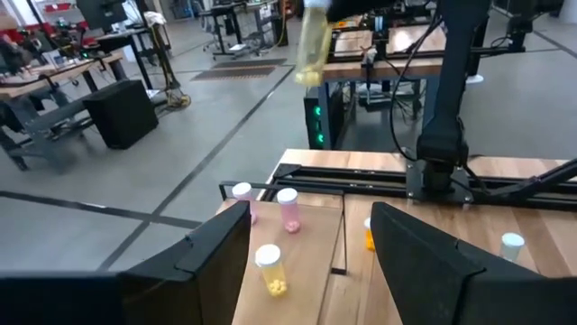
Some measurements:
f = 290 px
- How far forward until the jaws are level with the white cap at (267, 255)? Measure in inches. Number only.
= 6.1
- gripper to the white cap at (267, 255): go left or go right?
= left
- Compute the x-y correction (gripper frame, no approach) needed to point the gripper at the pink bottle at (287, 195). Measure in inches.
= left: 0.6 / down: 4.4
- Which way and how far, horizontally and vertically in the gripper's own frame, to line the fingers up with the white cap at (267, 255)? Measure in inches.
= left: 1.4 / down: 5.4
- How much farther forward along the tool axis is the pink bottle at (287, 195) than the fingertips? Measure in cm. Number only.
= 24.7
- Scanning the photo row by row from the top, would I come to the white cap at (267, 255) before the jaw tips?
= no
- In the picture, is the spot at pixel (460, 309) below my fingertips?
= yes
